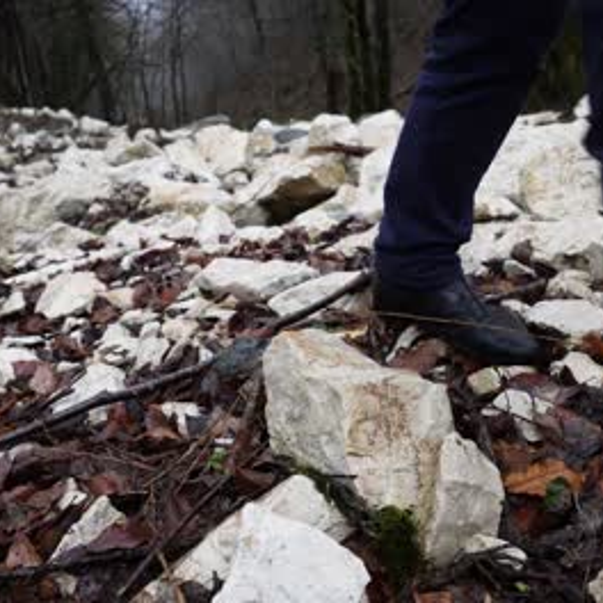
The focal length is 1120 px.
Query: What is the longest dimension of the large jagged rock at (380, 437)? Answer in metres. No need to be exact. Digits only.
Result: 0.3
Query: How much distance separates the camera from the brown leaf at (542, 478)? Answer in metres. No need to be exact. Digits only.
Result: 1.3
